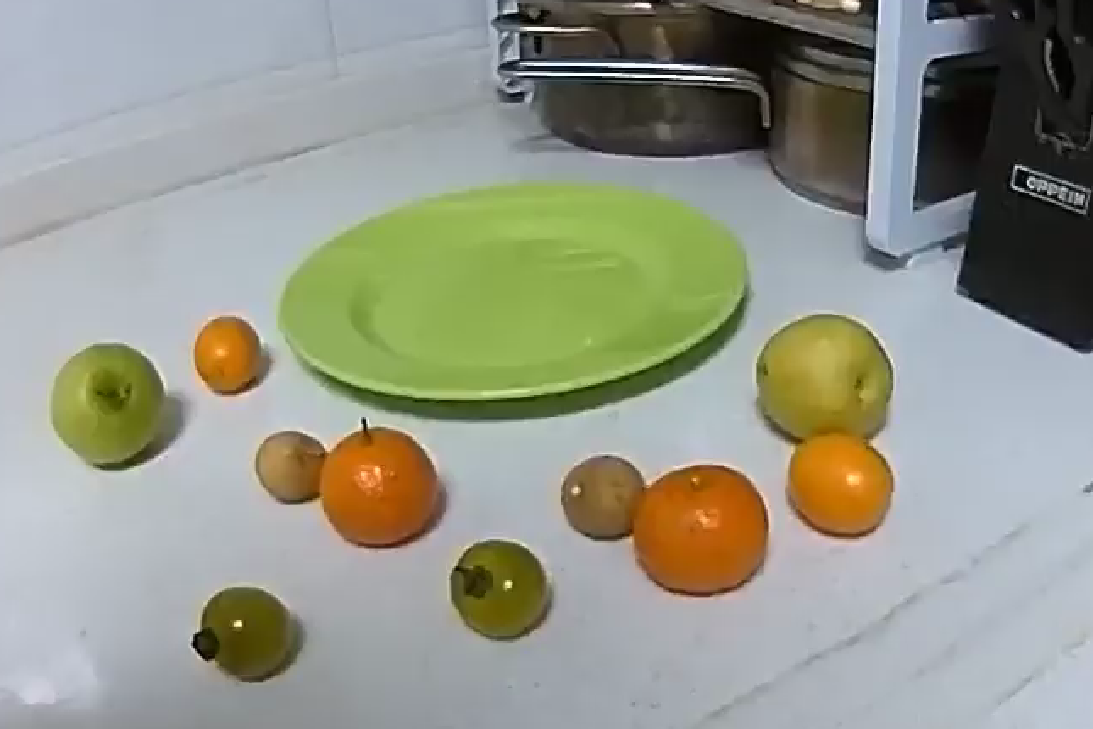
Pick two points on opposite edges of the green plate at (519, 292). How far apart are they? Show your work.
Real span: about 21.9 cm
Opposite edges: (281, 313), (747, 274)
Span in the image = sqrt((747 - 281)^2 + (313 - 274)^2) = 468 px
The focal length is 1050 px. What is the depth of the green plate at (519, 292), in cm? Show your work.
Depth = focal length * real span / span in the image = 1050 * 21.9 / 468 = 49.1 cm
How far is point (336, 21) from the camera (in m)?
0.70
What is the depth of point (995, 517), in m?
0.36
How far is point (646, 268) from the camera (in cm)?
52.0
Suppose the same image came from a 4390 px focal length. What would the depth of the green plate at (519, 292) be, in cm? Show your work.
Depth = focal length * real span / span in the image = 4390 * 21.9 / 468 = 205.4 cm
